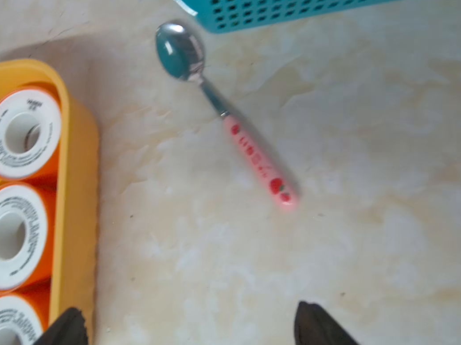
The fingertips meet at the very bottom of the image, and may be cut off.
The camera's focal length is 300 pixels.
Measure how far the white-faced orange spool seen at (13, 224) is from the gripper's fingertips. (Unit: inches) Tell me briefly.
7.4 inches, roughly.
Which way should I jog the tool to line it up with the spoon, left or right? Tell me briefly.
Left, no doubt.
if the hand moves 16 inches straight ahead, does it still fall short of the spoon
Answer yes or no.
no
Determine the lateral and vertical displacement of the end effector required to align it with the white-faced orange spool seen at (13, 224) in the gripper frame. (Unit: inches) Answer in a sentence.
Move the gripper 5.4 inches left and 2.3 inches down.
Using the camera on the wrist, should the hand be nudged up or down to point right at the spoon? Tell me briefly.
Up, in its own frame.
